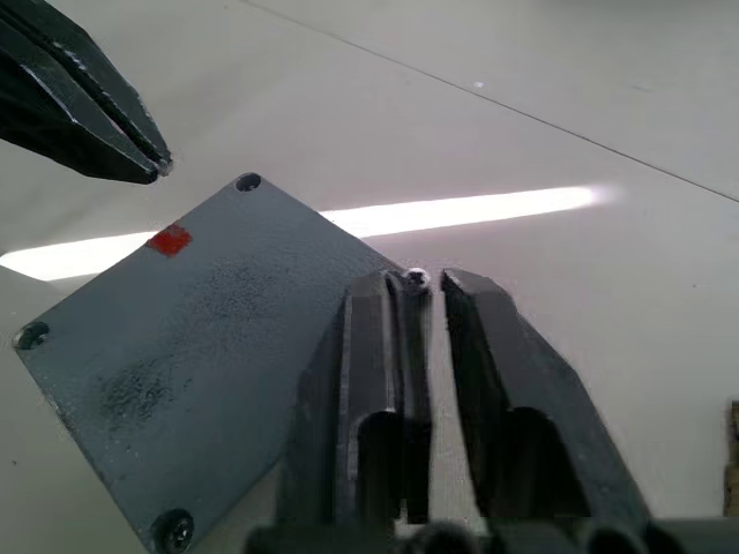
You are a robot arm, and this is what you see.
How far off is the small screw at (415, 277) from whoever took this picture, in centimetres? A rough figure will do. 10 cm
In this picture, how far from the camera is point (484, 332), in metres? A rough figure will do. 0.07 m
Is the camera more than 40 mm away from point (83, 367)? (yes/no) yes
